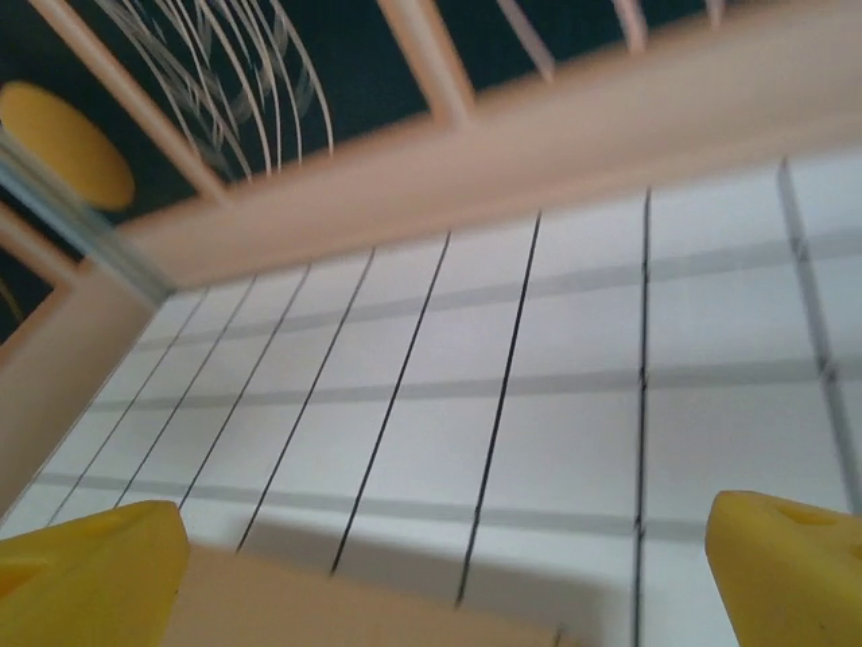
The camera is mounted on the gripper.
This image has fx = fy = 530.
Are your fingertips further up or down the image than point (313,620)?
up
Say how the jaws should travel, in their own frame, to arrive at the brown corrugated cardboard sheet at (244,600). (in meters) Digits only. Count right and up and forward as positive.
[-0.11, -0.21, 0.14]
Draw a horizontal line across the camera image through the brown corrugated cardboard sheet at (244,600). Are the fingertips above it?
yes
